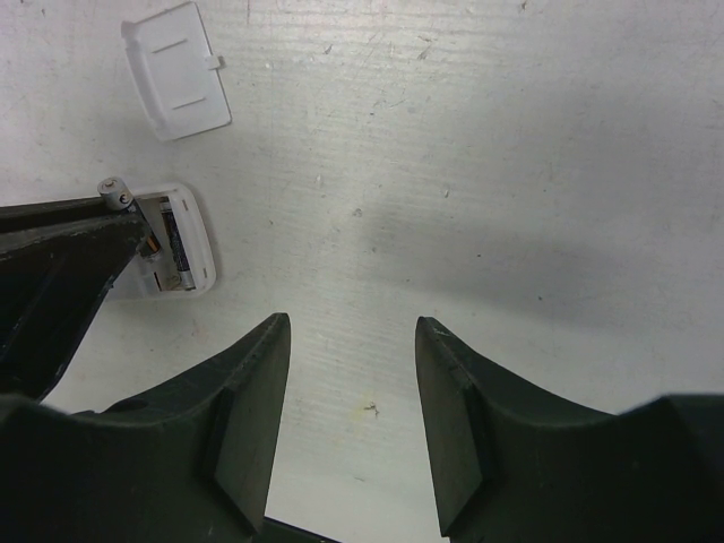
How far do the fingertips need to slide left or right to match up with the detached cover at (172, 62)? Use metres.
left: 0.077 meters

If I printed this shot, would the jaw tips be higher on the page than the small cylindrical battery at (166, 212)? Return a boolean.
false

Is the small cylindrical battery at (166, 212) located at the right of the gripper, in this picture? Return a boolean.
false

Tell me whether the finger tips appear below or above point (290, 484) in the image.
above

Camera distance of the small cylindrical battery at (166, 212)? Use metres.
0.201 meters

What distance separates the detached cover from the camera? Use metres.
0.188 meters

